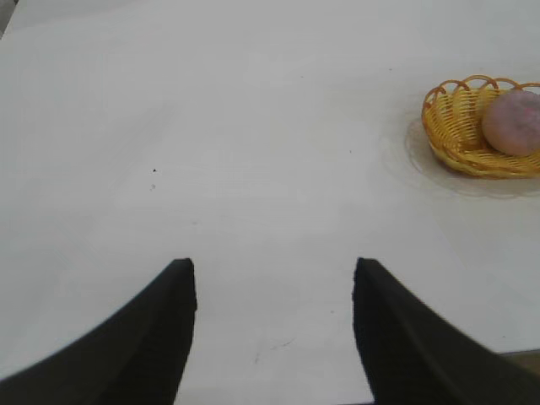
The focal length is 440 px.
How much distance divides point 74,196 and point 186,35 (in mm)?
246

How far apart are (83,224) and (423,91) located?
1.227ft

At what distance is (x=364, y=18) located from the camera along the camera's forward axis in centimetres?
56.4

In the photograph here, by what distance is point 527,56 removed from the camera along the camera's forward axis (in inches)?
20.95

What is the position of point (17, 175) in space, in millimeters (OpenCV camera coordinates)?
(-232, -14, 395)

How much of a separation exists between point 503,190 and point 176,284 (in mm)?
390

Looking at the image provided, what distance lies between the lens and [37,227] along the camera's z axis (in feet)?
1.20

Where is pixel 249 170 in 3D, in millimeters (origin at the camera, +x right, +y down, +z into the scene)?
(-25, -19, 411)

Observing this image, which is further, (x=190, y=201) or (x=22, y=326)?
(x=190, y=201)

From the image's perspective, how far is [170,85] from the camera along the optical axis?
0.47m

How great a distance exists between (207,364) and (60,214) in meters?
0.18

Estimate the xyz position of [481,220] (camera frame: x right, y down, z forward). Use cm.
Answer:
(18.3, 2.6, 39.0)

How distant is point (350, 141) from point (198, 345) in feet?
0.79

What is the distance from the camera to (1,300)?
32.9cm

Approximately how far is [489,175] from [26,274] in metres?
0.40

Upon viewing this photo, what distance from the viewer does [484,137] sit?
42.3cm

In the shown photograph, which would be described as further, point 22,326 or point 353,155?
point 353,155

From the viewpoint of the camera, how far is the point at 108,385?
0.212ft

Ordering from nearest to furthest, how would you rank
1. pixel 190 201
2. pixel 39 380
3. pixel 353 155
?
pixel 39 380
pixel 190 201
pixel 353 155

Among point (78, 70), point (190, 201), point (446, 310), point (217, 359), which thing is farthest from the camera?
point (78, 70)

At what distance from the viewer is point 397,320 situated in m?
0.09

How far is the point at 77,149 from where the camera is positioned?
0.42 m

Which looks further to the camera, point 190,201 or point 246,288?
point 190,201
